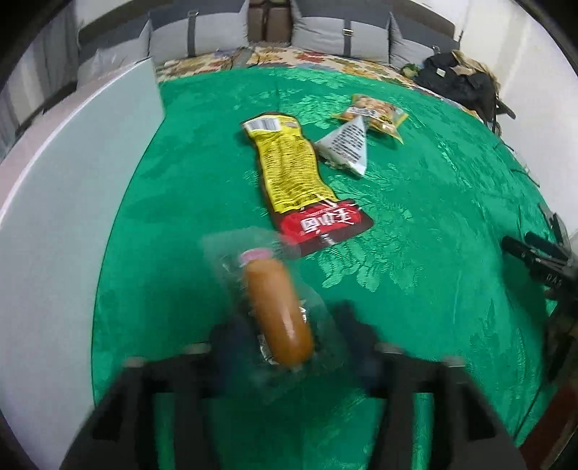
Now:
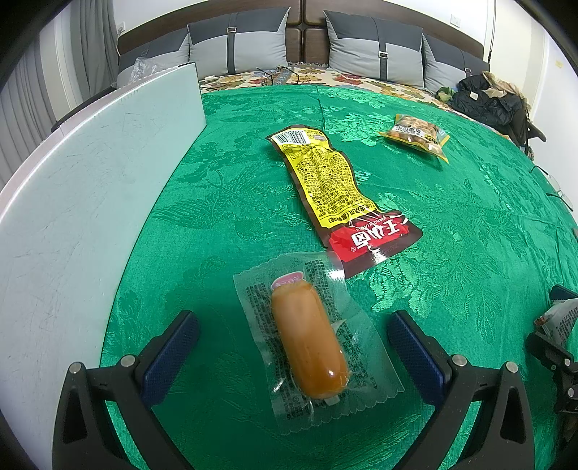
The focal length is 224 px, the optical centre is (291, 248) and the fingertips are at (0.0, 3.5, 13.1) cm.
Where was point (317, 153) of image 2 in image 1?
[284, 141]
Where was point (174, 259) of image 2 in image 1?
[145, 253]
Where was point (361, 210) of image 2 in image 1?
[315, 198]
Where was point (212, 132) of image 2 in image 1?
[172, 123]
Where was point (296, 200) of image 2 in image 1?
[255, 187]
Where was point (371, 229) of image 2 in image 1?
[322, 215]
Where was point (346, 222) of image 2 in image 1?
[298, 208]
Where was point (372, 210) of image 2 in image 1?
[325, 198]
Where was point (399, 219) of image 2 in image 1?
[351, 208]
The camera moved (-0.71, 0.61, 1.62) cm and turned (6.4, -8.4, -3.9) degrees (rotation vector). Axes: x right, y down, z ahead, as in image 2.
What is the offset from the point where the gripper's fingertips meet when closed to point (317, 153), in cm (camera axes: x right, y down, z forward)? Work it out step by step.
Same point in image 1: (284, 141)
Lens distortion: too large to triangulate
Depth ≈ 18.4 cm
Right of the camera ≈ 2.3 cm
Down from the camera ≈ -8.4 cm
From the fingertips = (right, down, depth) − fingertips = (2.3, -8.4, 18.4) − (0.0, 3.5, 13.1) = (2.3, -11.9, 5.3) cm
Is that point where the fingertips would close? no
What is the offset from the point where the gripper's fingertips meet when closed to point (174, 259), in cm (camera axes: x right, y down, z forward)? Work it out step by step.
Same point in image 1: (145, 253)
Lens distortion: too large to triangulate
Depth ≈ 13.7 cm
Right of the camera ≈ -8.0 cm
Down from the camera ≈ 0.7 cm
From the fingertips = (right, down, depth) − fingertips = (-8.0, 0.7, 13.7) − (0.0, 3.5, 13.1) = (-8.0, -2.8, 0.6) cm
Is that point where the fingertips would close? no
